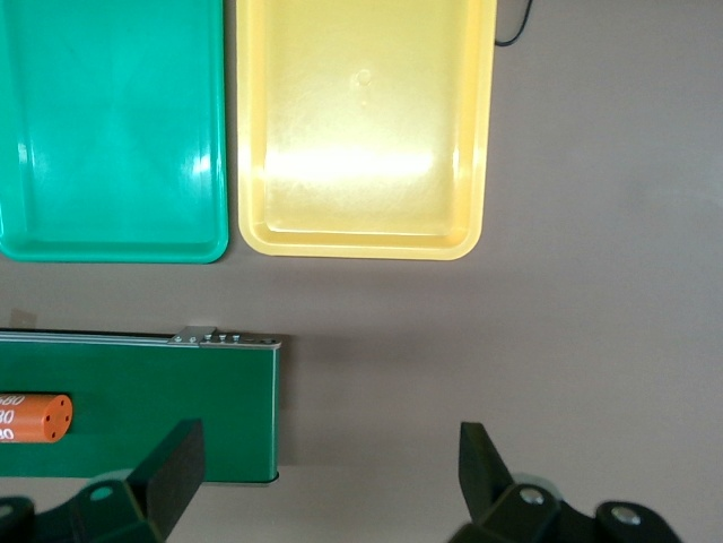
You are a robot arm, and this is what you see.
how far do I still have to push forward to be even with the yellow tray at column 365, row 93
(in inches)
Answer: 13.6 in
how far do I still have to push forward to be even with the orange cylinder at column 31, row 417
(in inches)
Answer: 9.7 in
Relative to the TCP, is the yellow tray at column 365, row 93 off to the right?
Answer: yes
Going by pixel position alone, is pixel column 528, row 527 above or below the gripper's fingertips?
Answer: below
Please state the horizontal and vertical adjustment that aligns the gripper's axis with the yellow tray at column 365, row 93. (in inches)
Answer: right: 0.6 in; up: 8.7 in
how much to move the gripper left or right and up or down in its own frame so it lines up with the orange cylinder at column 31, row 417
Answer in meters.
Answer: left: 0.308 m; down: 0.108 m
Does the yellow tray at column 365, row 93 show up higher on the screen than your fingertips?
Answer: yes
